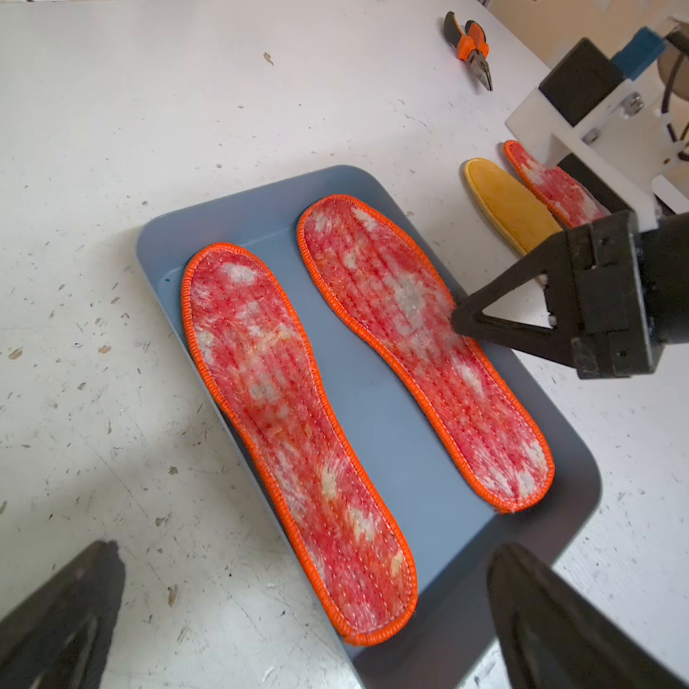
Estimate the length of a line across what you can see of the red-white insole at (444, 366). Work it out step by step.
Physical size ≈ 24.6 cm
Endpoints: (317, 203), (544, 494)
Apparent size = √((544 − 317)² + (494 − 203)²) = 369 px
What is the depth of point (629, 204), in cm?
18.5
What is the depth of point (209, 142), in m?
0.326
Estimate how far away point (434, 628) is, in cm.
19.8
